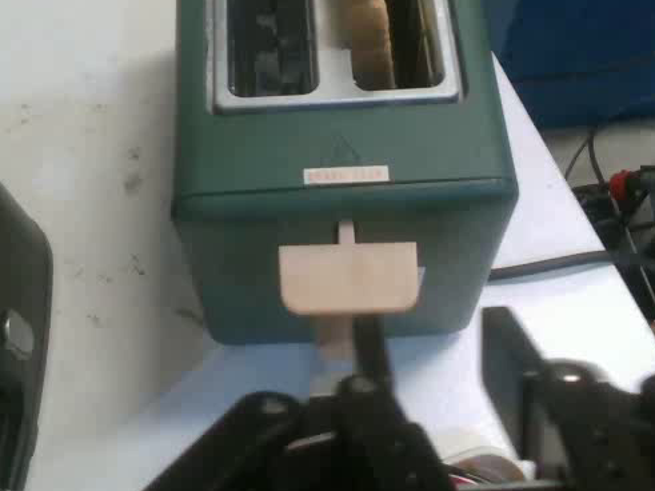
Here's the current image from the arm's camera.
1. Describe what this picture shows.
A green toaster with a pale lever and something brown in one slot sits on a white surface, with a dark gripper reaching in from below.
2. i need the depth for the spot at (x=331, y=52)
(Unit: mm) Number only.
312
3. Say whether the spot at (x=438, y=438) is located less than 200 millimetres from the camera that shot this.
nope
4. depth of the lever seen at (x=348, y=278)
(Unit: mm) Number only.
286
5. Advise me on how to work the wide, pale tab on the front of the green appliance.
Press it straight down from above with steady, gentle force.
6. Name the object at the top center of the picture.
A green two-slot toaster
